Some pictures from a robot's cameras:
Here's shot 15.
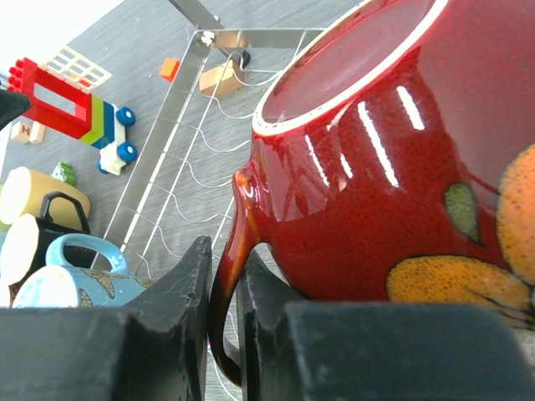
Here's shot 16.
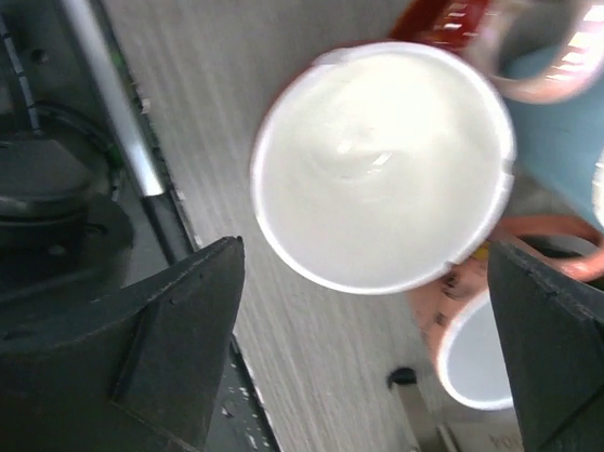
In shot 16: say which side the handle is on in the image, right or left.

Right.

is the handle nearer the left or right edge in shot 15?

Left.

